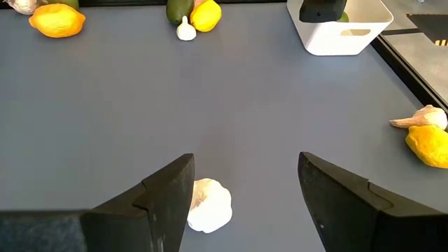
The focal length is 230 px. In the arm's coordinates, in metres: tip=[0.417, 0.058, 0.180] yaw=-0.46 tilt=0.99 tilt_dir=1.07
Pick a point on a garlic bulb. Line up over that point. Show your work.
Garlic bulb: pixel (211, 207)
Where the gripper would land: (220, 239)
Offset right in the picture ≈ -0.013 m
Offset up in the picture ≈ 0.025 m
Picture right, in the arm's axes = (cos(yaw), sin(yaw)) = (cos(-0.46), sin(-0.46)) = (0.896, -0.444)
Picture up, in the arm's axes = (-sin(yaw), cos(yaw)) = (0.444, 0.896)
Move = offset right × picture right + offset up × picture up = -0.013 × (0.896, -0.444) + 0.025 × (0.444, 0.896) = (-0.001, 0.028) m
New position = tip + move = (0.417, 0.058) + (-0.001, 0.028) = (0.416, 0.086) m
Length of the move = √((-0.001)² + 0.028²) = 0.028 m
Lined up already (within 0.02 m)? 0.028 ≥ 0.02, so no
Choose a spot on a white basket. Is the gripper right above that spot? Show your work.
White basket: pixel (330, 38)
Where the gripper would land: (220, 239)
Offset right in the picture ≈ 0.202 m
Offset up in the picture ≈ 0.339 m
Picture right, in the arm's axes = (cos(yaw), sin(yaw)) = (cos(-0.46), sin(-0.46)) = (0.896, -0.444)
Picture up, in the arm's axes = (-sin(yaw), cos(yaw)) = (0.444, 0.896)
Move = offset right × picture right + offset up × picture up = 0.202 × (0.896, -0.444) + 0.339 × (0.444, 0.896) = (0.332, 0.214) m
New position = tip + move = (0.417, 0.058) + (0.332, 0.214) = (0.749, 0.272) m
Length of the move = √(0.332² + 0.214²) = 0.395 m
Lined up (within 0.02 m)? 0.395 ≥ 0.02, so no
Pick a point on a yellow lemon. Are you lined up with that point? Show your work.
Yellow lemon: pixel (427, 138)
Where the gripper would land: (220, 239)
Offset right in the picture ≈ 0.292 m
Offset up in the picture ≈ 0.128 m
Picture right, in the arm's axes = (cos(yaw), sin(yaw)) = (cos(-0.46), sin(-0.46)) = (0.896, -0.444)
Picture up, in the arm's axes = (-sin(yaw), cos(yaw)) = (0.444, 0.896)
Move = offset right × picture right + offset up × picture up = 0.292 × (0.896, -0.444) + 0.128 × (0.444, 0.896) = (0.318, -0.015) m
New position = tip + move = (0.417, 0.058) + (0.318, -0.015) = (0.735, 0.043) m
Length of the move = √(0.318² + (-0.015)²) = 0.318 m
Lined up (within 0.02 m)? 0.318 ≥ 0.02, so no
